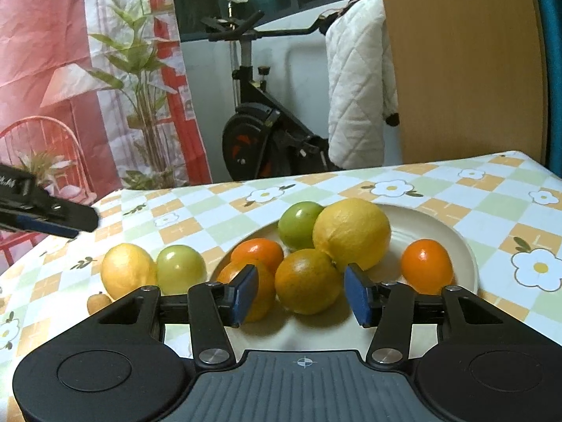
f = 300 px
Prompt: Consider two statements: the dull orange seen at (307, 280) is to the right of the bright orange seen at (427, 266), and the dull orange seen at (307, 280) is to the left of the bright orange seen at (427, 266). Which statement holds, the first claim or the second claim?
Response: the second claim

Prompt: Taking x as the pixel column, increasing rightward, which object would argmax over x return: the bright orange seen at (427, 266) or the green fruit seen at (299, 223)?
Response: the bright orange

